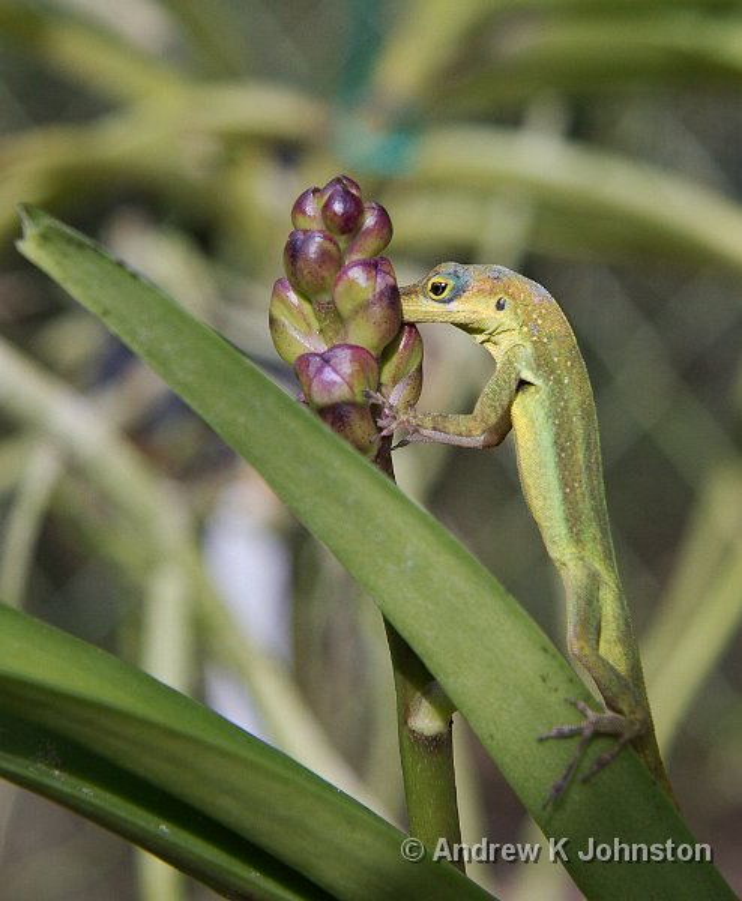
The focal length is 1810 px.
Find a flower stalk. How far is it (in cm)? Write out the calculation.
Position in the image: (341, 388)
Edges: (323, 189), (436, 843)
Size in the image = sqrt((436 - 323)^2 + (843 - 189)^2) = 664 px
True size: about 10.7 cm
Depth = focal length * true size / size in the image = 1810 * 10.7 / 664 = 29.2 cm
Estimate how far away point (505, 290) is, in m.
0.401
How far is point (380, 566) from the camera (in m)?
0.274
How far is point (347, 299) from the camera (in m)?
0.290
